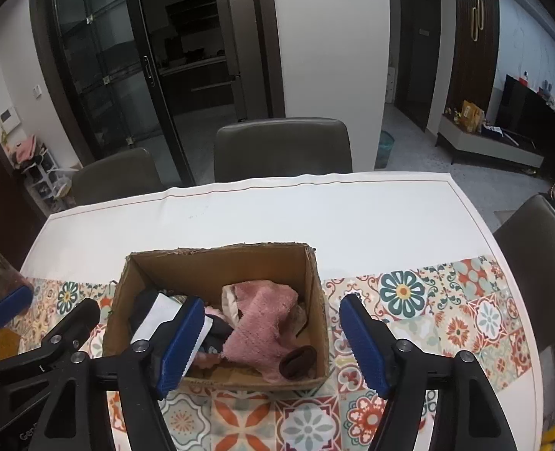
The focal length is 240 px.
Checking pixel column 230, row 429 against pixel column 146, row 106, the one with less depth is pixel column 230, row 429.
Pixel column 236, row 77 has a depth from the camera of 1.30 m.
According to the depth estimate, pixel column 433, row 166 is 1.85 m from the camera.
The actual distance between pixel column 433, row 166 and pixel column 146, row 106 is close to 2.42 m.
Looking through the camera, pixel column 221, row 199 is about 0.56 m away.
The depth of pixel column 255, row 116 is 1.46 m.
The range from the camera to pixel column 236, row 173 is 0.64 m.
